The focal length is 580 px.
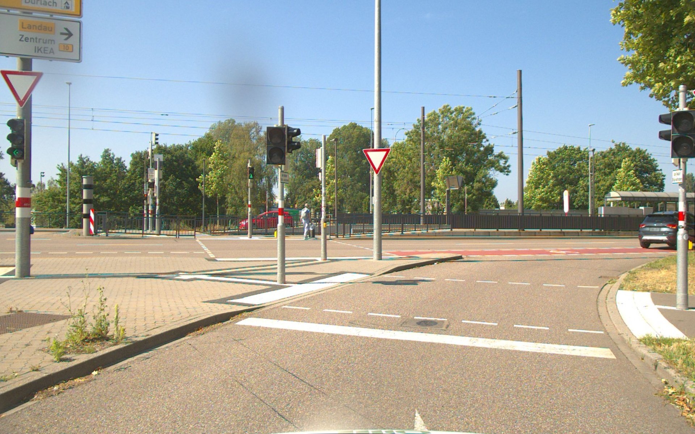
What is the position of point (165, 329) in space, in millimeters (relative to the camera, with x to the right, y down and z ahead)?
(-2216, 1307, 6921)

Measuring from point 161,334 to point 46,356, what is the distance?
1293 millimetres

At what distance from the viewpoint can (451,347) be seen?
6.79 meters

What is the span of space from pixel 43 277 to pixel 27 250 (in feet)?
23.9

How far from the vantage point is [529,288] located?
12.0 meters

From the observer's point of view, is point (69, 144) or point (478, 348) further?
point (69, 144)

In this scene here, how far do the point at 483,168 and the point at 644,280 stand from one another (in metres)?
67.1

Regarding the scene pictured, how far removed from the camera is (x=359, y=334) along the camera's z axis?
7.25 meters

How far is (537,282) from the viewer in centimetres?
1304

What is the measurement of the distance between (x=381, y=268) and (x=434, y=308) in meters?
5.43

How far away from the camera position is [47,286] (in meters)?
10.9

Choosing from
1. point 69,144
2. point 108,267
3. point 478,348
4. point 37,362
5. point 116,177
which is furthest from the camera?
point 116,177

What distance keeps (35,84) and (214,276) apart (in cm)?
535

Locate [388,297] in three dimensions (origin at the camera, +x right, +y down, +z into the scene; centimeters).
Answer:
(62, 141, 1035)

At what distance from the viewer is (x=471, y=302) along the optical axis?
1001 cm

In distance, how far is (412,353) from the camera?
6.36 m

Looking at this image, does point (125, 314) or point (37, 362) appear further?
point (125, 314)

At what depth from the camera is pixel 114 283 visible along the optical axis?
1153 centimetres

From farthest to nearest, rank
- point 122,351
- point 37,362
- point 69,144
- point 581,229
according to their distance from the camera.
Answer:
point 69,144 > point 581,229 > point 122,351 > point 37,362

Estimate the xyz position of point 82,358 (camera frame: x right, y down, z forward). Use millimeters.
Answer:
(-2561, 1313, 5531)

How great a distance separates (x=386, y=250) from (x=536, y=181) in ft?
174

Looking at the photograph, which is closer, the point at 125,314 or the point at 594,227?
the point at 125,314

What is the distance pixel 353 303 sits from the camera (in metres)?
9.56
